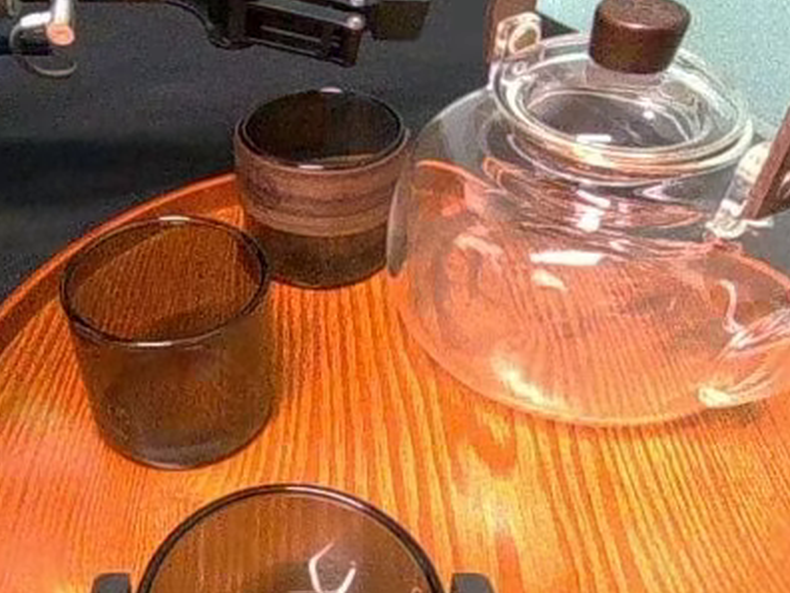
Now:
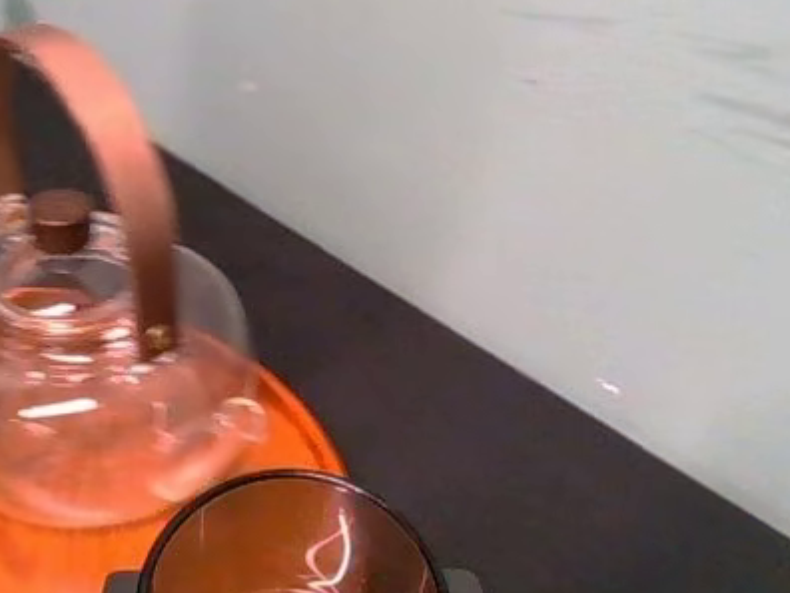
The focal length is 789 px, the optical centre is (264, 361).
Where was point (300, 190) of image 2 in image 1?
[777, 80]
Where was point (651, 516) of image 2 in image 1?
out of view
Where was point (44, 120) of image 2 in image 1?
out of view
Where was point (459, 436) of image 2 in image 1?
out of view
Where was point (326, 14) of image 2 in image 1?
out of view
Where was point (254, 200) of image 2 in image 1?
hidden
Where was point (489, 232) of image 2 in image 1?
out of view
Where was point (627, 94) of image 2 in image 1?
out of view
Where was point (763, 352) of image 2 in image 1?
out of view
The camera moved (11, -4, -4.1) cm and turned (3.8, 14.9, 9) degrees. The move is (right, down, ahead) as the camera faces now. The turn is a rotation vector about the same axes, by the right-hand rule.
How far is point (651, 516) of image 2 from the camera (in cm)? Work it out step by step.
Match in image 1: out of view, so can't triangulate
Depth by eye ≈ 34.6 cm
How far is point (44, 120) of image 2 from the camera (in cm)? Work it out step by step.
Match in image 1: out of view, so can't triangulate
Depth by eye ≈ 66.6 cm
